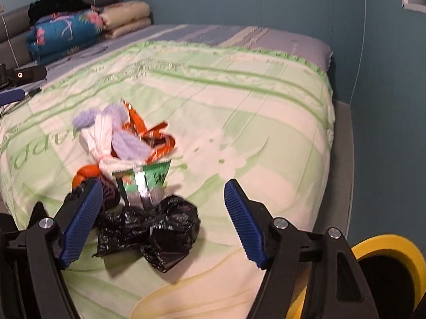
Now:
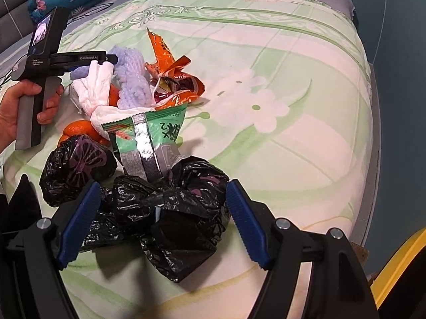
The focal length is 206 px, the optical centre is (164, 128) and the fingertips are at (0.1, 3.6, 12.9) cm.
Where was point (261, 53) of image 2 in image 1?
[232, 115]
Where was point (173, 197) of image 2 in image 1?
[162, 220]
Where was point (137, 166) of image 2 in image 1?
[138, 202]
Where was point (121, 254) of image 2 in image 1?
[124, 258]
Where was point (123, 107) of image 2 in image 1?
[123, 156]
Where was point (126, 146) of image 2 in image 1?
[130, 188]
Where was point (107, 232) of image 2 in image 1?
[115, 243]
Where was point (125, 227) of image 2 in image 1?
[130, 239]
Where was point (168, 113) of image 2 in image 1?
[158, 166]
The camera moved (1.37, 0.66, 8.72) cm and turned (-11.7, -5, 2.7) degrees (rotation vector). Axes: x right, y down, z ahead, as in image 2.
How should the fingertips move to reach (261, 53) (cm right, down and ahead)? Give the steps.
Same point in image 1: (232, 115)
Lens distortion: too large to triangulate
Depth ≈ 28.3 cm
Right of the camera ≈ 15.4 cm
Down from the camera ≈ -11.8 cm
From the fingertips = (right, down, depth) − fingertips = (15.4, -11.8, 28.3) − (0.1, 3.6, 12.9) = (15.3, -15.4, 15.4) cm
Between the fingers? no
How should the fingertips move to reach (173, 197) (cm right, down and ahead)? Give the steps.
Same point in image 1: (162, 220)
Lens distortion: too large to triangulate
Depth ≈ 11.8 cm
Right of the camera ≈ 0.6 cm
Down from the camera ≈ 4.1 cm
From the fingertips = (right, down, depth) − fingertips = (0.6, 4.1, 11.8) − (0.1, 3.6, 12.9) = (0.5, 0.5, -1.1) cm
Between the fingers? yes
